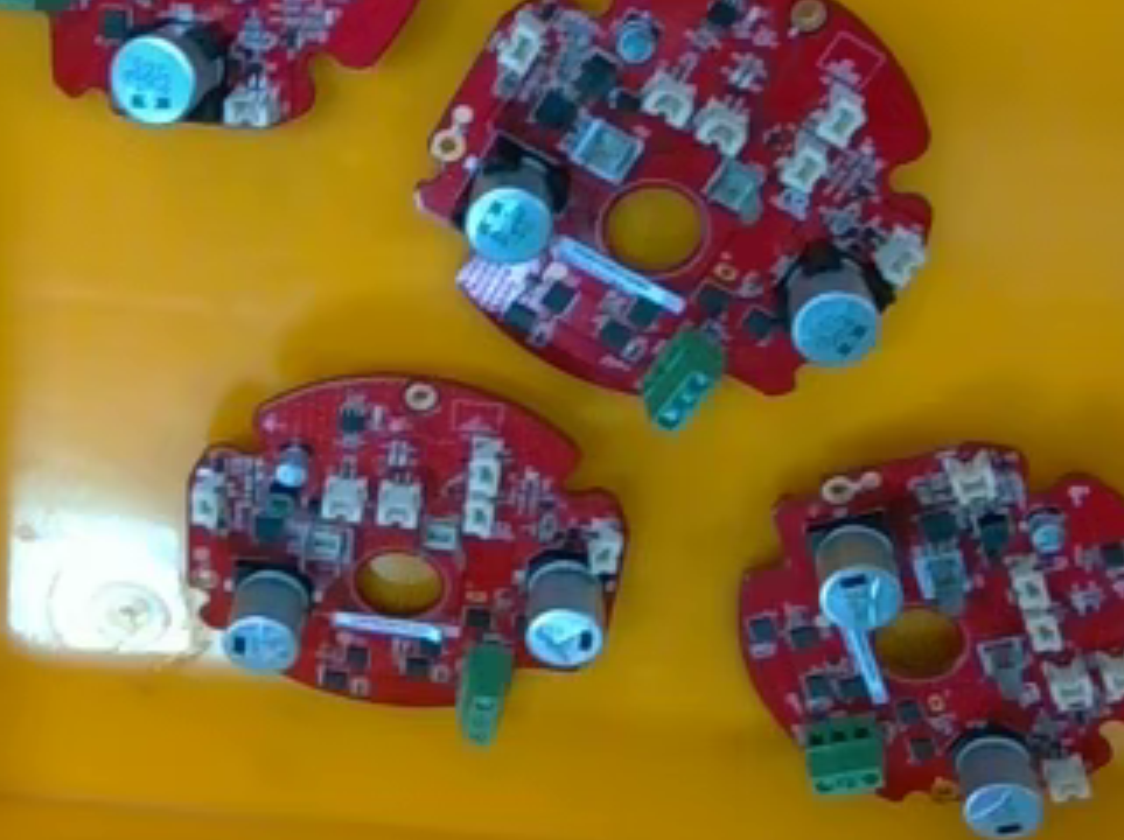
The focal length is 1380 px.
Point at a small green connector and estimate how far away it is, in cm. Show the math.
Position in the image: (835, 754)
Edge pixels: (807, 756), (880, 756)
Size in the image = 880 - 807 = 73 px
Real size: about 1.6 cm
Distance = focal length * real size / size in the image = 1380 * 1.6 / 73 = 30.2 cm
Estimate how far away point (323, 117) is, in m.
0.267
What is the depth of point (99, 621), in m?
0.314
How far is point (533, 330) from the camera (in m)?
0.278
